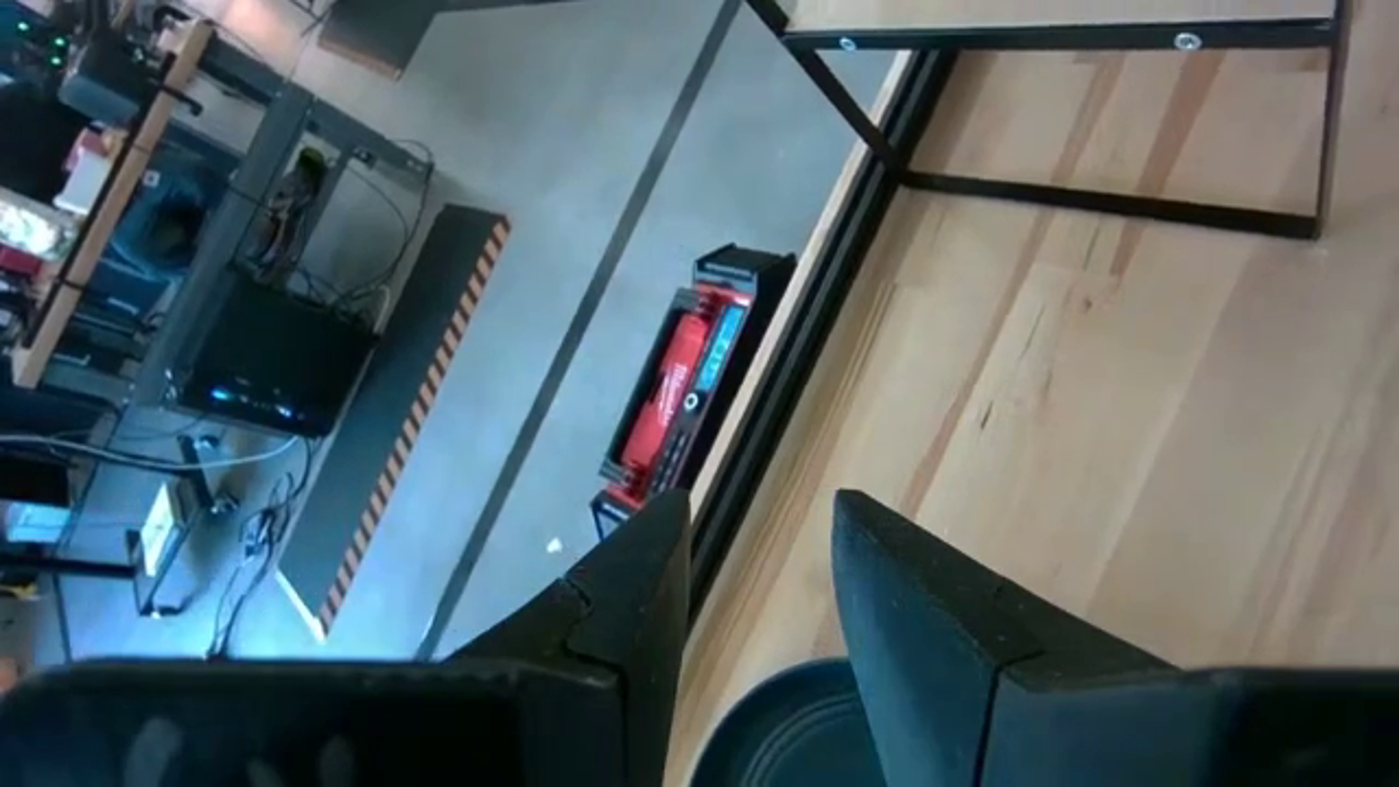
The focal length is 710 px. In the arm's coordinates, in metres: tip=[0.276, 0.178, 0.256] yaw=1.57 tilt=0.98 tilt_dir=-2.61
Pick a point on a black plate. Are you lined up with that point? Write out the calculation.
Black plate: at (790, 742)
Where the gripper would land, going straight down: (1106, 655)
Gap right in the picture ≈ -0.149 m
Gap up in the picture ≈ -0.034 m
Picture right, in the arm's axes = (cos(yaw), sin(yaw)) = (cos(1.57), sin(1.57)) = (0.001, 1.000)
Picture up, in the arm's axes = (-sin(yaw), cos(yaw)) = (-1.000, 0.001)
Move = gap right × picture right + gap up × picture up = -0.149 × (0.001, 1.000) + (-0.034) × (-1.000, 0.001) = (0.034, -0.149) m
Target = tip + move = (0.276, 0.178) + (0.034, -0.149) = (0.310, 0.029) m
Length of the move = √(0.034² + (-0.149)²) = 0.153 m
Lined up (within 0.02 m)? 0.153 ≥ 0.02, so no
